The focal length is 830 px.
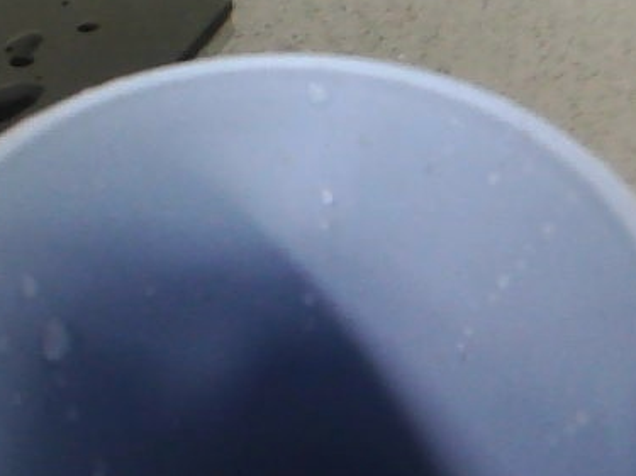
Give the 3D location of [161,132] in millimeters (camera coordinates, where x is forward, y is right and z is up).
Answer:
(106, -20, 14)

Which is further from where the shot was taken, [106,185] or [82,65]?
[82,65]

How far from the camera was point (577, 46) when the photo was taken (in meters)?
0.331

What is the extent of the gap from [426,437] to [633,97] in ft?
0.737

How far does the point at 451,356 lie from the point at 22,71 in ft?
0.803

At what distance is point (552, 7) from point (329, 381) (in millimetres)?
268

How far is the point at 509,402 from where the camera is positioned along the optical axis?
0.103 m

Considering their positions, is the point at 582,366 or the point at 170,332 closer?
the point at 582,366

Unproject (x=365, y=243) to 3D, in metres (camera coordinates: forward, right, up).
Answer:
(0.114, 0.007, -0.001)

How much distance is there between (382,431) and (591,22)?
10.38 inches

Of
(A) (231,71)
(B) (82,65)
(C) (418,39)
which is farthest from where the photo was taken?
(C) (418,39)

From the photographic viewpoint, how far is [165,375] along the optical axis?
0.118m

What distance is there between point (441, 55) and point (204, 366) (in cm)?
23.2

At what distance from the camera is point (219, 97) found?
0.107 m

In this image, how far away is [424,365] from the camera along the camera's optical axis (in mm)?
116

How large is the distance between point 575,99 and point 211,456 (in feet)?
0.738

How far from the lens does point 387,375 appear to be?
123mm

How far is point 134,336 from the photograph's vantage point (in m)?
0.111

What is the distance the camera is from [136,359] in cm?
11.3

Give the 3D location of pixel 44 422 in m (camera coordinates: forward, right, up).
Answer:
(0.101, -0.033, -0.023)

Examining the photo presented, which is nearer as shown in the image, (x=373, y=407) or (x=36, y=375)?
(x=36, y=375)

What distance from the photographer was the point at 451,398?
0.376ft

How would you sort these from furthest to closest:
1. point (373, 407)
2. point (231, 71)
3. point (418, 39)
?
point (418, 39) > point (373, 407) > point (231, 71)
